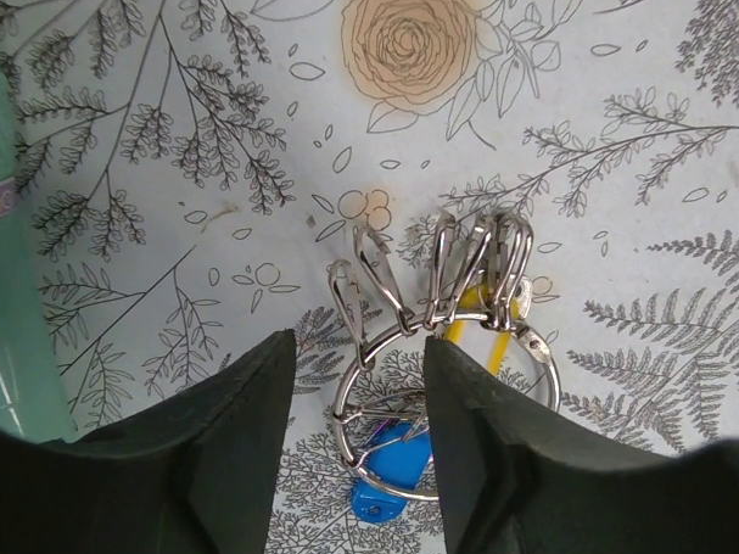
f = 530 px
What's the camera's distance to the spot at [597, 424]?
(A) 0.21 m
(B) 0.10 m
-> (A)
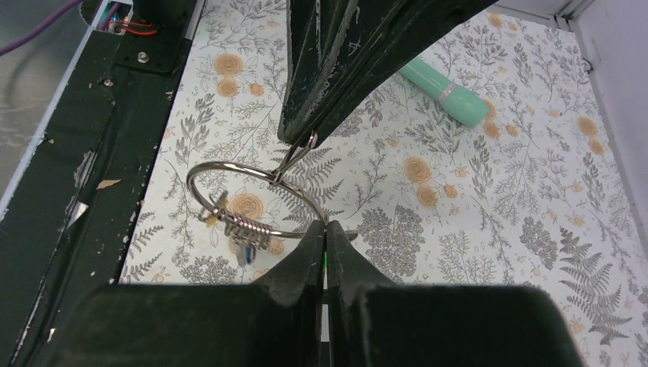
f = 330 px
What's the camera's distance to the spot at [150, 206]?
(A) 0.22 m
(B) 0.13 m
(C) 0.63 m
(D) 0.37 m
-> (D)
